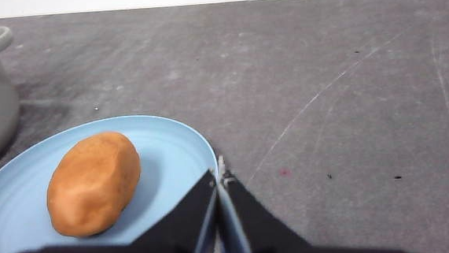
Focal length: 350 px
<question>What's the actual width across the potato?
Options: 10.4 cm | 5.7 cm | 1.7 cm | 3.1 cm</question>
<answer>5.7 cm</answer>
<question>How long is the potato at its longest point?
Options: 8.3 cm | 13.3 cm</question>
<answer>8.3 cm</answer>
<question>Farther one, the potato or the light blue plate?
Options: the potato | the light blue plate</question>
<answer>the light blue plate</answer>
